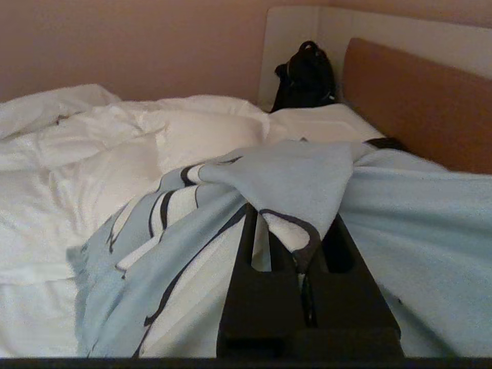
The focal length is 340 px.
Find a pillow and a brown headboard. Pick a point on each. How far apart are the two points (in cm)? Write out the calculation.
Pillow: at (329, 123), depth ≈ 144.6 cm
Brown headboard: at (468, 122), depth ≈ 91.1 cm
Gap in the image plane ≈ 29.2 cm
Depth gap = 144.6 − 91.1 = 53.5 cm
Straight-line distance = √(gap in the image plane² + depth gap²) = √(29.2² + 53.5²) = 60.9 cm
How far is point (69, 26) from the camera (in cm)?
181.1
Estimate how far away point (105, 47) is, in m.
1.898
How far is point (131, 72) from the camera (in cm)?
199.0
